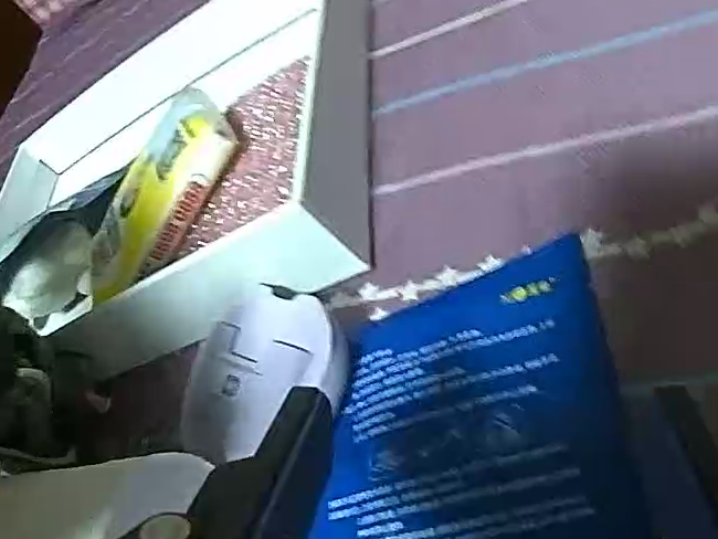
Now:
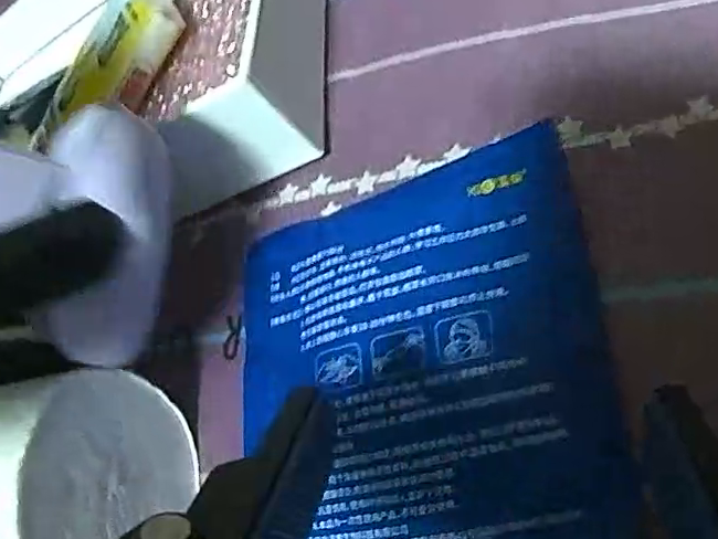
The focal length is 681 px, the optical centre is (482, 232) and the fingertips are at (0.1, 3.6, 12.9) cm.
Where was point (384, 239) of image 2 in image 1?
[428, 342]
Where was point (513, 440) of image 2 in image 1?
[544, 518]
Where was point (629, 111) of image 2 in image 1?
[646, 218]
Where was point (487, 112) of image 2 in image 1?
[519, 224]
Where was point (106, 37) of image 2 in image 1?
[163, 150]
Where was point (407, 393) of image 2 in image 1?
[448, 479]
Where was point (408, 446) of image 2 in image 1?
[450, 525]
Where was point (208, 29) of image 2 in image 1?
[260, 147]
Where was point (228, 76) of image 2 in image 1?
[281, 197]
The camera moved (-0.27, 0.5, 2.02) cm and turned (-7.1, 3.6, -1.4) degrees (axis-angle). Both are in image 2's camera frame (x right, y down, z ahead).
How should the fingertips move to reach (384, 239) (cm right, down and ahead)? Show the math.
Same point in image 1: (428, 342)
Lens distortion: too large to triangulate
Estimated depth ≈ 17.2 cm
Right of the camera = (x − centre x) × depth ÷ focal length = (384 − 482) × 17.2 ÷ 681 = -2.5 cm
Down from the camera = (y − centre y) × depth ÷ focal length = (239 − 232) × 17.2 ÷ 681 = 0.2 cm
Offset = (right, down, depth) − fingertips = (-2.5, 0.2, 17.2) − (0.1, 3.6, 12.9) = (-2.6, -3.4, 4.3) cm
Between the fingers? no
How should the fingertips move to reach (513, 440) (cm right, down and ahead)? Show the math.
Same point in image 1: (544, 518)
Lens distortion: too large to triangulate
Estimated depth ≈ 13.7 cm
Right of the camera = (x − centre x) × depth ÷ focal length = (513 − 482) × 13.7 ÷ 681 = 0.6 cm
Down from the camera = (y − centre y) × depth ÷ focal length = (440 − 232) × 13.7 ÷ 681 = 4.2 cm
Offset = (right, down, depth) − fingertips = (0.6, 4.2, 13.7) − (0.1, 3.6, 12.9) = (0.5, 0.6, 0.8) cm
Between the fingers? maybe
